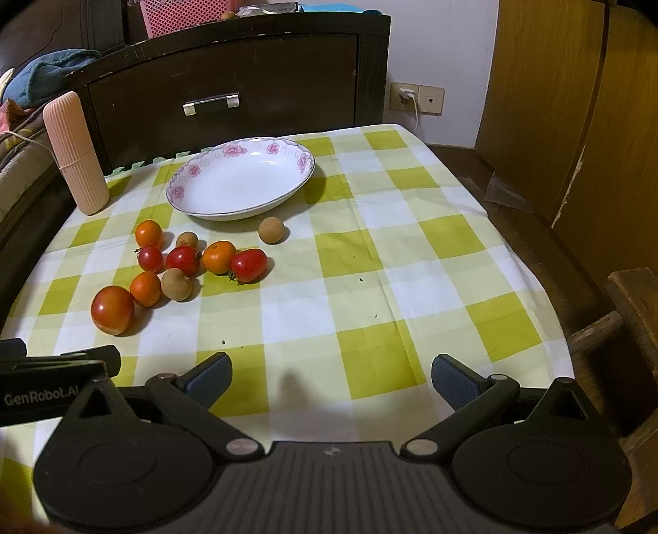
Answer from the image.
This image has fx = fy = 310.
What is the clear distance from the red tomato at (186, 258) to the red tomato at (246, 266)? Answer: 0.034 metres
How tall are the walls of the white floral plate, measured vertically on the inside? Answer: 0.027 metres
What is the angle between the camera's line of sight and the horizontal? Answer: 47°
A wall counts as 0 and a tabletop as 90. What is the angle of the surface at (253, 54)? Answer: 2°
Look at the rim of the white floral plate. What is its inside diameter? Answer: 0.172 metres
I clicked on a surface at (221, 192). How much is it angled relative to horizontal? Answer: 4°
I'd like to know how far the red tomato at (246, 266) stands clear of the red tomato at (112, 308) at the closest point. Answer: 0.088 metres
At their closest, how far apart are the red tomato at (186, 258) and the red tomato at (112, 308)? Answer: 0.049 metres
